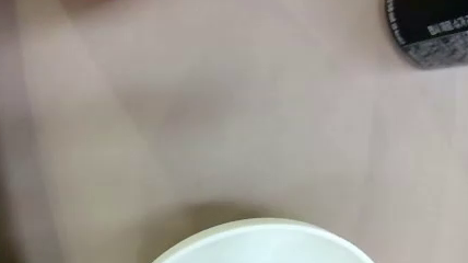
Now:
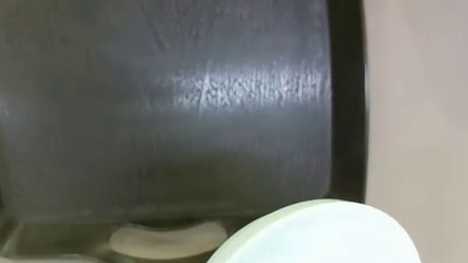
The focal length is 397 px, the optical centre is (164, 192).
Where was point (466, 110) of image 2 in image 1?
hidden
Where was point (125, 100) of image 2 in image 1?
out of view
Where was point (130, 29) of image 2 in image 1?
out of view
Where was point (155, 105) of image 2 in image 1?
out of view
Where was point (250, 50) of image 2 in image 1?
out of view
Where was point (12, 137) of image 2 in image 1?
out of view
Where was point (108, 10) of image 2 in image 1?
out of view
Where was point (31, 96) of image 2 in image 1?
out of view
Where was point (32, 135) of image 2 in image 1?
out of view
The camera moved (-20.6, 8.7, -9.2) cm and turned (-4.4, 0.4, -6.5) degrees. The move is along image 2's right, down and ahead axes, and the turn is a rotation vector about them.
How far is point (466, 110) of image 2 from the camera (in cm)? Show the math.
In image 1: hidden, so can't triangulate
Estimated depth ≈ 26.7 cm
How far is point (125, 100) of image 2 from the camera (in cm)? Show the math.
In image 1: out of view, so can't triangulate
Estimated depth ≈ 26.8 cm
